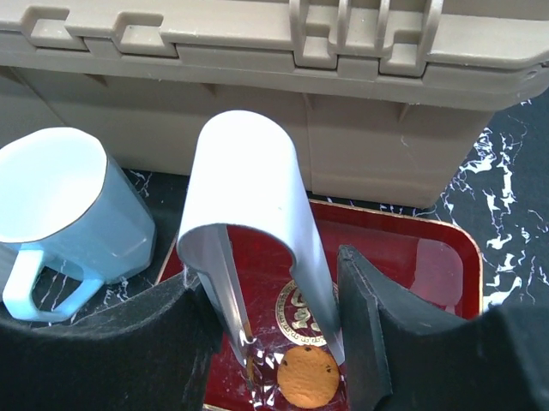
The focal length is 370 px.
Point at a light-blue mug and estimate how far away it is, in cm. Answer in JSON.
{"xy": [55, 205], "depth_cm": 21.6}
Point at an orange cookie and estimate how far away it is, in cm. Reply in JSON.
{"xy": [308, 374], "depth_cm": 25.9}
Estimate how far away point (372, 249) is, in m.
0.305
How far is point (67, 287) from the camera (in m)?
0.306
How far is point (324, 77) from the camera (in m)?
0.175
